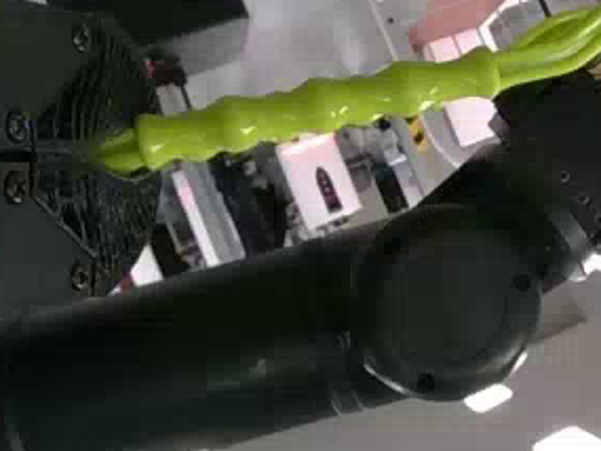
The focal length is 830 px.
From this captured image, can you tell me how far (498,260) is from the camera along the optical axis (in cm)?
30.8

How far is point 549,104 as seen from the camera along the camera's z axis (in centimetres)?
32.7

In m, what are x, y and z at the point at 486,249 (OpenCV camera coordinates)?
(0.070, 0.009, 0.308)

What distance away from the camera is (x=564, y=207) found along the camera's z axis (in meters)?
0.329

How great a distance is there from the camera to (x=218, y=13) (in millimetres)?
2618

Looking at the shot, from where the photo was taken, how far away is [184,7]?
2.615 meters

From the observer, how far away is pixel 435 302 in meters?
0.309

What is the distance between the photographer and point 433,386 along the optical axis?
312mm

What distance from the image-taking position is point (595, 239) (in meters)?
0.333

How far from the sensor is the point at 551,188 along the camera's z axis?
0.330 meters
